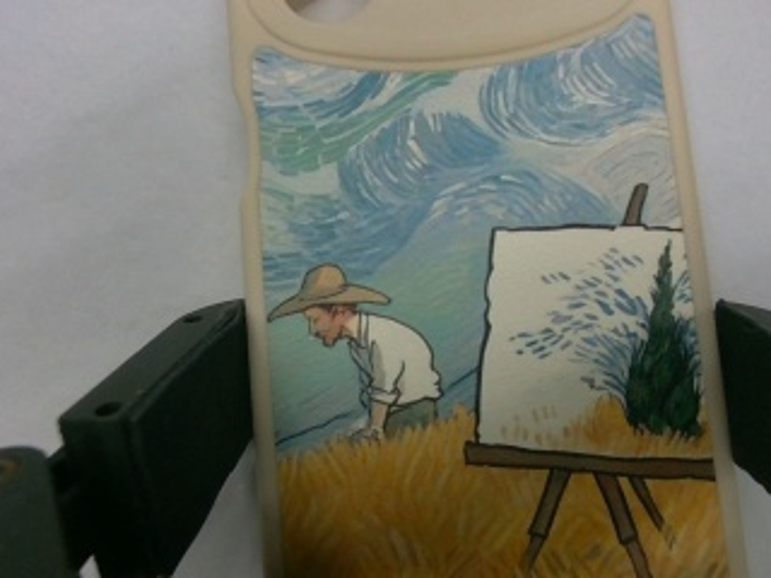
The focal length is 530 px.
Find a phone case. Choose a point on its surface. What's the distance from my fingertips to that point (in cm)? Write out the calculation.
Where the fingertips would meet: pixel (480, 324), depth ≈ 11.4 cm
Phone case: pixel (490, 432), depth ≈ 7.7 cm
Ahead = object depth - fingertip depth = 7.7 - 11.4 = -3.7 cm
Right of the fingertips ≈ -0.2 cm
Down from the fingertips ≈ 1.4 cm
Straight-line distance = sqrt(ahead^2 + right^2 + down^2) = sqrt((-3.7)^2 + (-0.2)^2 + 1.4^2) = 4.0 cm
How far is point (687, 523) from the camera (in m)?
0.078
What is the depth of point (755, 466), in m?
0.076
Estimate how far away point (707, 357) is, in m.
0.082
